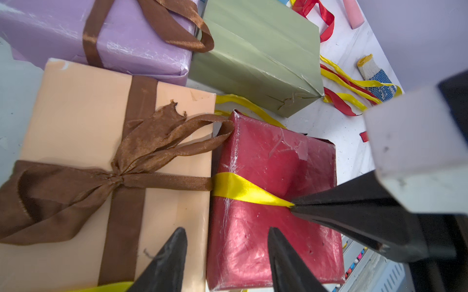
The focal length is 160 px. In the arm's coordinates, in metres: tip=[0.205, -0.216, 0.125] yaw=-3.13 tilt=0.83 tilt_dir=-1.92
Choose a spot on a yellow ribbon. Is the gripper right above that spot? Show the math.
Yellow ribbon: pixel (231, 187)
Where the gripper would land: (211, 225)
Error right in the image ~ 0.013 m
Error up in the image ~ 0.028 m
Image right, in the arm's axes = (cos(yaw), sin(yaw)) = (cos(-3.13), sin(-3.13)) = (-1.000, -0.012)
Image up, in the arm's axes = (-sin(yaw), cos(yaw)) = (0.012, -1.000)
Move = error right * image right + error up * image up = 0.013 * (-1.000, -0.012) + 0.028 * (0.012, -1.000) = (-0.013, -0.028) m
New position = tip + move = (0.205, -0.216) + (-0.013, -0.028) = (0.192, -0.244) m
Distance to move = sqrt((-0.013)**2 + (-0.028)**2) = 0.031 m
Lined up (within 0.02 m)? 0.031 >= 0.02, so no
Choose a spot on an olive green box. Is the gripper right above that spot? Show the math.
Olive green box: pixel (262, 63)
Where the gripper would land: (211, 225)
Error right in the image ~ 0.054 m
Error up in the image ~ 0.161 m
Image right, in the arm's axes = (cos(yaw), sin(yaw)) = (cos(-3.13), sin(-3.13)) = (-1.000, -0.012)
Image up, in the arm's axes = (-sin(yaw), cos(yaw)) = (0.012, -1.000)
Move = error right * image right + error up * image up = 0.054 * (-1.000, -0.012) + 0.161 * (0.012, -1.000) = (-0.052, -0.162) m
New position = tip + move = (0.205, -0.216) + (-0.052, -0.162) = (0.153, -0.378) m
Distance to move = sqrt((-0.052)**2 + (-0.162)**2) = 0.170 m
Lined up (within 0.02 m)? 0.170 >= 0.02, so no
